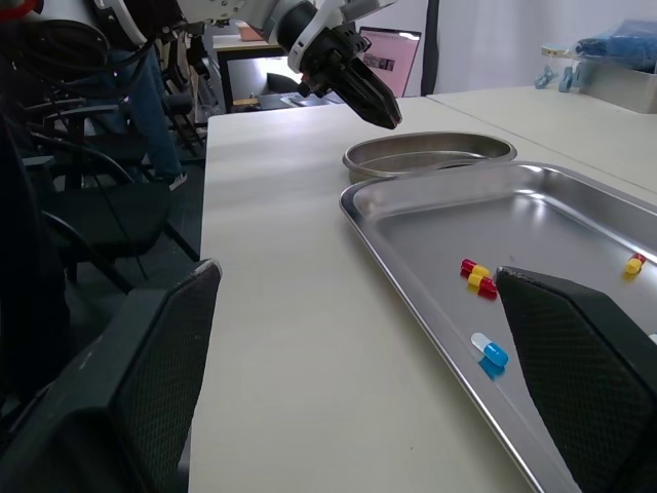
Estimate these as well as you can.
<question>Find the distance between the spot at pixel (x=277, y=219) and the camera. Measure in cm. Number only.</question>
<answer>34.5</answer>
<question>For my depth test, please say which of the spot at pixel (x=640, y=104) and the spot at pixel (x=258, y=216) is the farther object.</question>
<answer>spot at pixel (x=640, y=104)</answer>
<question>Would you say the spot at pixel (x=374, y=347) is behind the spot at pixel (x=554, y=137), depth-wise, from the camera's view? Yes or no?</question>
<answer>no</answer>
